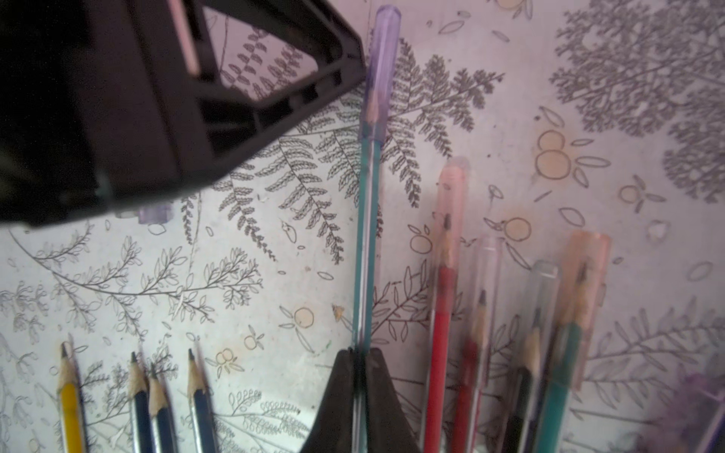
What lateral offset do the fingertips have to make up to be aligned with the yellow pencil at column 71, row 416 (centimeters)? Reply in plain English.
=> 14 cm left or so.
Compute the distance along the gripper's forward axis from the finger tips to the yellow pencil at column 71, row 416. In centimeters, please. Reply in plain English.
=> That'd be 1 cm.
